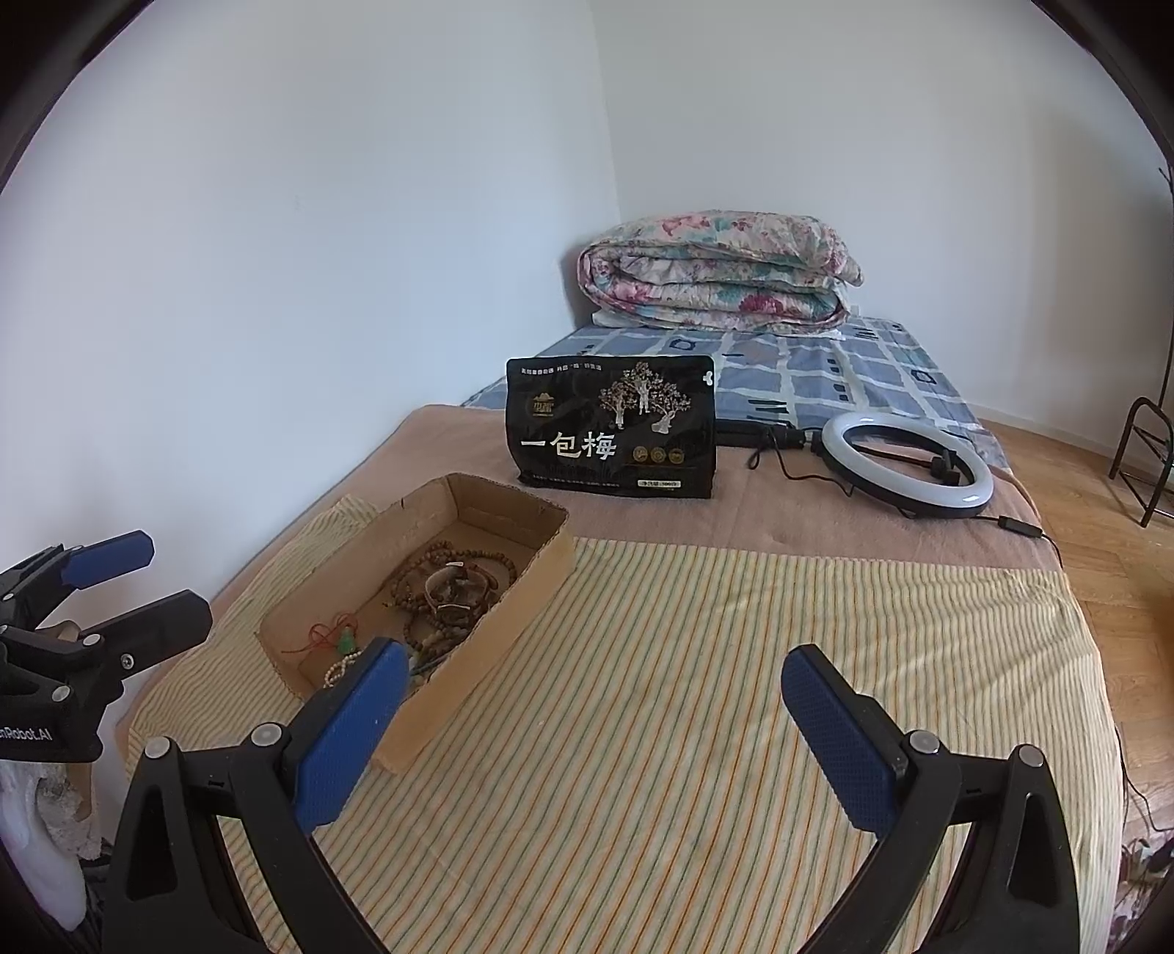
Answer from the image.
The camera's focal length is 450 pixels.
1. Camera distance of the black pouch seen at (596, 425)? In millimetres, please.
493 millimetres
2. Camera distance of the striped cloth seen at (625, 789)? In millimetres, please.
243 millimetres
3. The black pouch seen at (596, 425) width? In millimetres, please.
151 millimetres
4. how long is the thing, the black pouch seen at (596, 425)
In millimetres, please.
235 millimetres
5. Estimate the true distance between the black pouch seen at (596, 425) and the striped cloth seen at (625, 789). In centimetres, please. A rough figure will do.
37 centimetres
